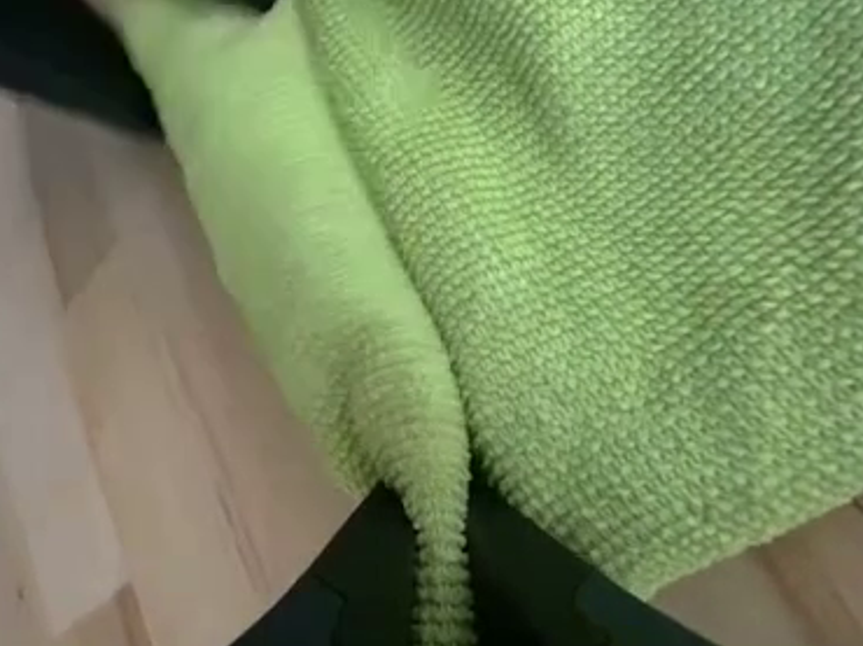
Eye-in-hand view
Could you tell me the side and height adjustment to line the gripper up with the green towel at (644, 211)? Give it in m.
right: 0.024, up: 0.043
